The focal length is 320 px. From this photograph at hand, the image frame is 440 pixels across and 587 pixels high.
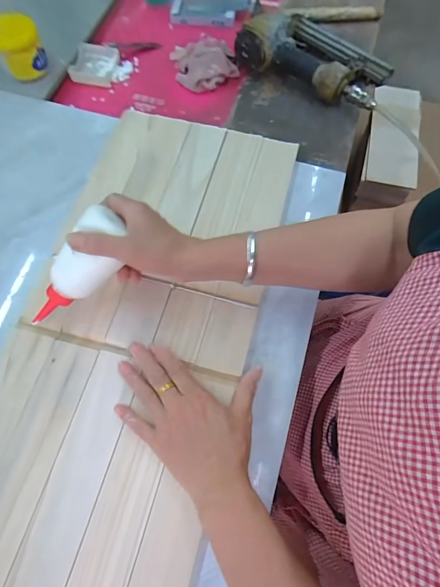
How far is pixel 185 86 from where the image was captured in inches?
23.31

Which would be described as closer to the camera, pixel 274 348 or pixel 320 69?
pixel 274 348

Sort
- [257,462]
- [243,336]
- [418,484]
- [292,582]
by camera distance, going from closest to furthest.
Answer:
[418,484] → [292,582] → [257,462] → [243,336]

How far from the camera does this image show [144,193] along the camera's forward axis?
0.49 meters

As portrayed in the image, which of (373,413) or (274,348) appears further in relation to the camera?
(274,348)

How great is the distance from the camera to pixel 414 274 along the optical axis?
22.7 centimetres

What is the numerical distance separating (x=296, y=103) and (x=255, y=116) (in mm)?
72

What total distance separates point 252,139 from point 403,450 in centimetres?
48.1

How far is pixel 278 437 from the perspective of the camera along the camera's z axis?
360 mm

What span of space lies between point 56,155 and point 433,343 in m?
0.54

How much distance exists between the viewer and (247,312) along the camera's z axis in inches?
16.13

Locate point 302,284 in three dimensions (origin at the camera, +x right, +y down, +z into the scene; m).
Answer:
(0.089, -0.009, 0.348)

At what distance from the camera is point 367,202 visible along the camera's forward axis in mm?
724

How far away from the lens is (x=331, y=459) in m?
0.34

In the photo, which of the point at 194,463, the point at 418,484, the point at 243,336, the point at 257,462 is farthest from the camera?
the point at 243,336

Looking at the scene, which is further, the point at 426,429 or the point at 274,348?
the point at 274,348

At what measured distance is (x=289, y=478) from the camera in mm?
393

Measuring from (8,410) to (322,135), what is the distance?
1.938ft

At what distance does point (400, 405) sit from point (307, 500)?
0.879 feet

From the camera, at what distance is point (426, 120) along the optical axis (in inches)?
36.95

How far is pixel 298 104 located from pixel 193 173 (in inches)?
9.00

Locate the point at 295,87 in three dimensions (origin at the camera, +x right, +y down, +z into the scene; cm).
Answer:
(13.1, -35.7, 57.8)

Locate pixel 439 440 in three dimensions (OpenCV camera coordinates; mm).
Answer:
(105, 70, 151)
